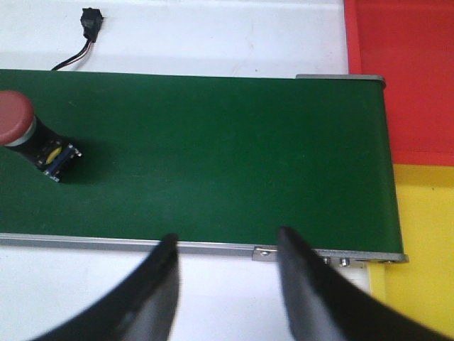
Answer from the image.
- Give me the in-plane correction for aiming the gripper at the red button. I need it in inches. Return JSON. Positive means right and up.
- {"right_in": -5.2, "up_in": 1.0}
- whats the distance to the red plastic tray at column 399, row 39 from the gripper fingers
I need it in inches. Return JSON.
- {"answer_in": 15.4}
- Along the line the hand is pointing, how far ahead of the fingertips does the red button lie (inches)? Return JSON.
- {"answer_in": 4.6}
